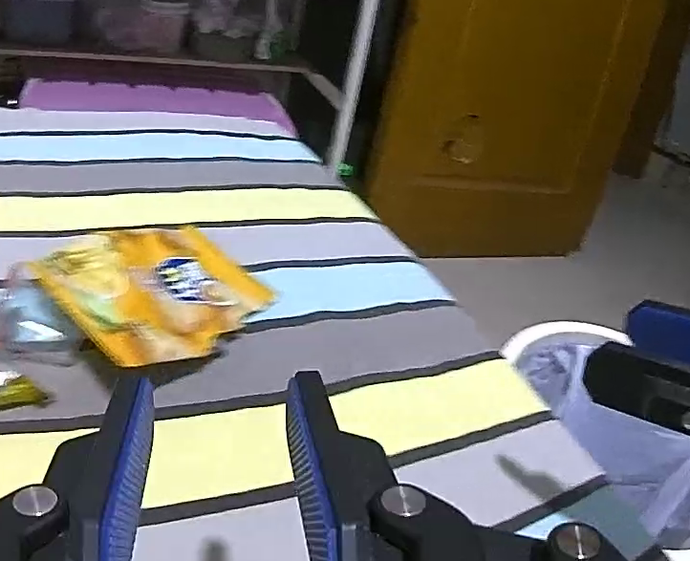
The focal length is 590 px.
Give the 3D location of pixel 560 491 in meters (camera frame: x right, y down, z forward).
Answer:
(0.111, 0.104, 0.266)

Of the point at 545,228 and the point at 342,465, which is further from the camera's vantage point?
the point at 545,228

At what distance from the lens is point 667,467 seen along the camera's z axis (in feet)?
1.468

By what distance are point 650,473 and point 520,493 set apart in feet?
0.957

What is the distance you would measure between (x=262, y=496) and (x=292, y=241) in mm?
203

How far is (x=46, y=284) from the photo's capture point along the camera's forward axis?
9.66 inches

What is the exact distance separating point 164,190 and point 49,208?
0.287 feet

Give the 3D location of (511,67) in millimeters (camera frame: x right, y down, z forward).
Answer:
(400, -473, 1252)

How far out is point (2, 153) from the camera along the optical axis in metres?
0.386

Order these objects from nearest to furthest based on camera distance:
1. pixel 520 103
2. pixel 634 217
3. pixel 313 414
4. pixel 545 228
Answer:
pixel 313 414 → pixel 520 103 → pixel 545 228 → pixel 634 217

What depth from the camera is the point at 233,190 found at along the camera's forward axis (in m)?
0.430

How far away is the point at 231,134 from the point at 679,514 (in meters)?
0.526

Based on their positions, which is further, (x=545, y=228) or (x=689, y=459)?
(x=545, y=228)

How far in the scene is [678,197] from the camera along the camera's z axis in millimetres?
2743

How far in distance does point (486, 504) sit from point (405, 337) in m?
0.115

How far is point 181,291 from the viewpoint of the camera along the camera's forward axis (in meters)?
0.300

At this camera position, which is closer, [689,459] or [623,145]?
[689,459]

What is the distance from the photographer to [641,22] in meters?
1.334

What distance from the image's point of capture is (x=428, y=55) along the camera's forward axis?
3.783ft

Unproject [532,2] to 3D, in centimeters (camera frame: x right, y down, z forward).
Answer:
(45.0, -60.4, 117.3)

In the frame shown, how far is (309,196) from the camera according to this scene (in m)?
0.455

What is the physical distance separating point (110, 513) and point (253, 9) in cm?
127.6

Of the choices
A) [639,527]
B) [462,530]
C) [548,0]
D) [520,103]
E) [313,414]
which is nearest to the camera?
[462,530]
